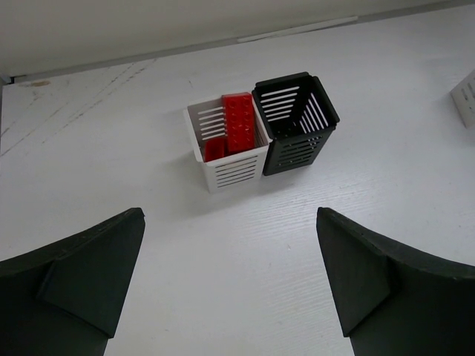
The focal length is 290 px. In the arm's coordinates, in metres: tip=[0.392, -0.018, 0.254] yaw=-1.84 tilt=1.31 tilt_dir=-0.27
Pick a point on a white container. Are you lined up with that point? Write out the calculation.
White container: pixel (230, 169)
Where the gripper would land, going straight down: (231, 271)
Offset right in the image ≈ -0.001 m
Offset up in the image ≈ 0.108 m
Image right, in the arm's axes = (cos(yaw), sin(yaw)) = (cos(-1.84), sin(-1.84)) = (-0.266, -0.964)
Image up, in the arm's axes = (-sin(yaw), cos(yaw)) = (0.964, -0.266)
Move = offset right × image right + offset up × image up = -0.001 × (-0.266, -0.964) + 0.108 × (0.964, -0.266) = (0.104, -0.028) m
Target = tip + move = (0.392, -0.018) + (0.104, -0.028) = (0.496, -0.046) m
Length of the move = √(0.104² + (-0.028)²) = 0.108 m
Lined up (within 0.02 m)? 0.108 ≥ 0.02, so no
